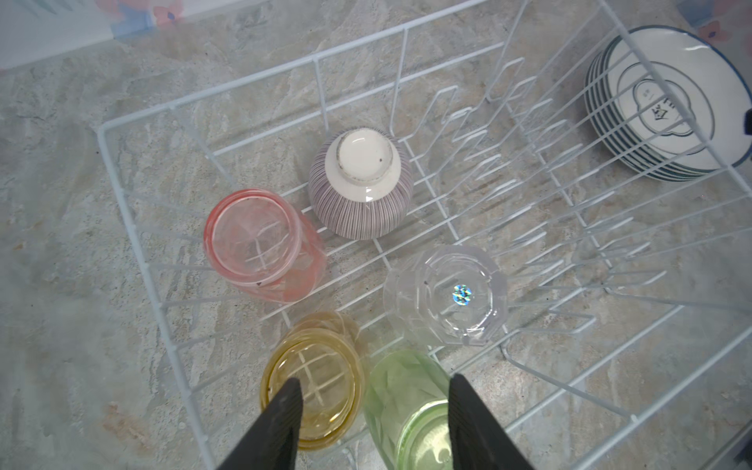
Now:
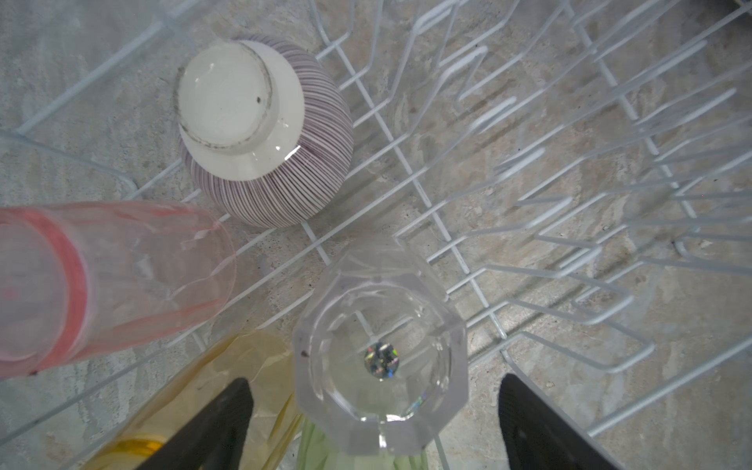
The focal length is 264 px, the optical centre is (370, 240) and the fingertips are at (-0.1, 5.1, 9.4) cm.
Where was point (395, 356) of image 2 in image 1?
[469, 293]
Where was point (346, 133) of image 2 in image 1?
[413, 187]
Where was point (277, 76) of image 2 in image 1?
[393, 150]
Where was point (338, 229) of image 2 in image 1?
[392, 250]
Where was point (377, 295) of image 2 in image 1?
[458, 260]
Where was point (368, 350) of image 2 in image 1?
[454, 289]
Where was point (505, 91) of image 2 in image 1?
[497, 181]
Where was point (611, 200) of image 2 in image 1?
[563, 253]
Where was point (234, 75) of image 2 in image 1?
[371, 145]
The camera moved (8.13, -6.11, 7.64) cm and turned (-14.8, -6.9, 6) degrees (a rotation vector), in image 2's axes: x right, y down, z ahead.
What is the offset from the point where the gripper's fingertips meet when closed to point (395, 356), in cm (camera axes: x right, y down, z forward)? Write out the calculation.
Same point in image 1: (469, 293)
Lens distortion: small
Corrected for the turn = (469, 293) rotated by (14.8, 6.9, -6) degrees = (507, 212)
Shift in y = 212 - 356 = -144 px
Pixels from centre = 212 - 240 = -28 px
Depth = (focal length × move down - pixels from centre × move ahead) / shift = (264 × (-6.11) - (-28) × 7.64) / (-144) = (-1613.04 - (-213.92)) / (-144) = -1399.12 / (-144) = 9.7 cm
Right of the camera ≈ 0.9 cm
Down from the camera ≈ 4.0 cm
Offset = (right, down, depth) - fingertips = (0.9, 4.0, 9.7) - (-0.1, 5.1, 9.4) = (1.0, -1.1, 0.3) cm
Between the fingers? maybe
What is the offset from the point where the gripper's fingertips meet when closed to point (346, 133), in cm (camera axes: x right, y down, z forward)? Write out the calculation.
Same point in image 1: (413, 187)
Lens distortion: small
Corrected for the turn = (413, 187) rotated by (14.8, 6.9, -6) degrees = (442, 101)
Shift in x = 442 - 346 = 96 px
Pixels from centre = 442 - 370 = 72 px
Depth = (focal length × move right - pixels from centre × move ahead) / shift = (264 × 8.13 - 72 × 7.64) / 96 = (2146.32 - 550.08) / 96 = 1596.24 / 96 = 16.6 cm
Right of the camera ≈ -1.5 cm
Down from the camera ≈ -6.4 cm
Offset = (right, down, depth) - fingertips = (-1.5, -6.4, 16.6) - (-0.1, 5.1, 9.4) = (-1.4, -11.5, 7.2) cm
Between the fingers? no
